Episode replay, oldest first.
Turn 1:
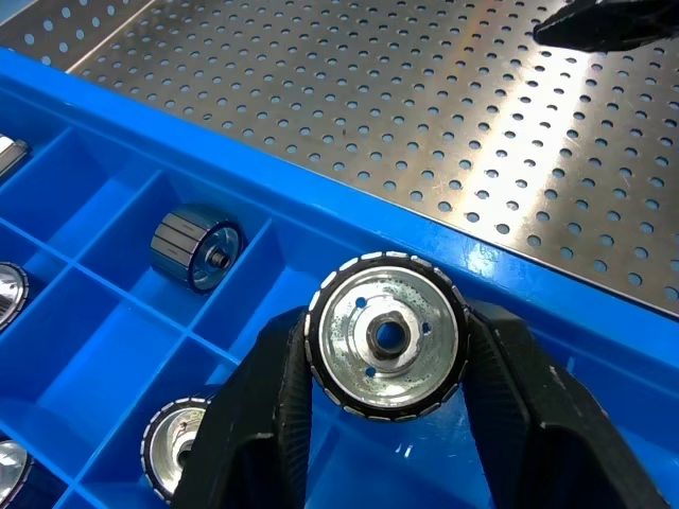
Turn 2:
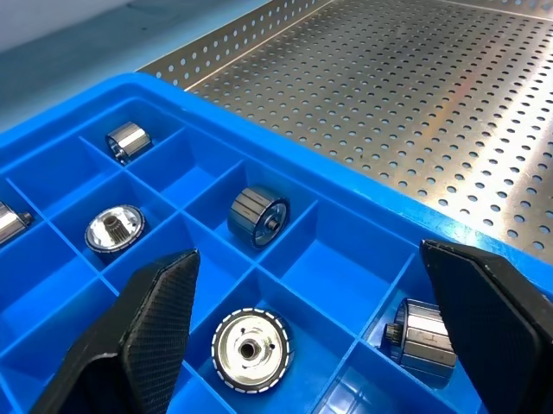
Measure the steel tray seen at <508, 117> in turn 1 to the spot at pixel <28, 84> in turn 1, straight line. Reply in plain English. Just about 26.3 cm.
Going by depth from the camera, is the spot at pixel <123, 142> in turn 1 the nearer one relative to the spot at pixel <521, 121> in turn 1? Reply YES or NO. YES
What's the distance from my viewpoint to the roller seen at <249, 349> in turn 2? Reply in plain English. 16.6 cm, roughly.
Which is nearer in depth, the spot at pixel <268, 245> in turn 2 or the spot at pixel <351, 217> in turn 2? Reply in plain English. Should be the spot at pixel <351, 217> in turn 2.
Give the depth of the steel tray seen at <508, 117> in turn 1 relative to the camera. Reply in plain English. 26.8 cm.
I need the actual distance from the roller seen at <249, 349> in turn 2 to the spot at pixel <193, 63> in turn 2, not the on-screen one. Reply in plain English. roughly 34.7 cm
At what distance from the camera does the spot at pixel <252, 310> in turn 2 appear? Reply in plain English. 17.2 cm.
